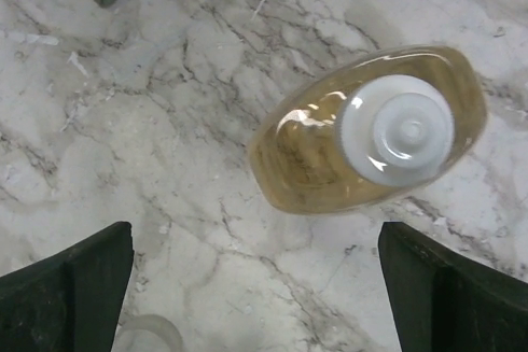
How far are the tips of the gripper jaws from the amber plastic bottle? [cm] 6.2cm.
